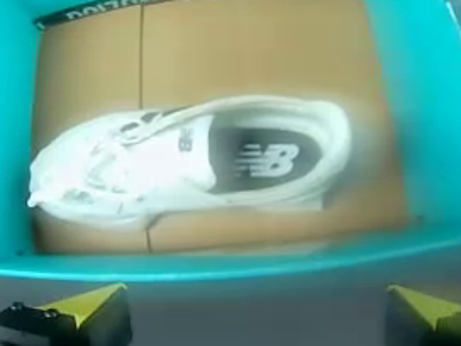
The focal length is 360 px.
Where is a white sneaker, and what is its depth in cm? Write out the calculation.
Pixel: (121, 170)
Edges: (181, 109), (195, 208)
Span in pixels = sqrt((195 - 181)^2 + (208 - 109)^2) = 100 px
True span: about 7.0 cm
Depth = focal length * true span / span in pixels = 360 * 7.0 / 100 = 25.2 cm
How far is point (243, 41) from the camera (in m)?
0.36
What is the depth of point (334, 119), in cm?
23.5
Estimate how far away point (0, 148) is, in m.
0.28
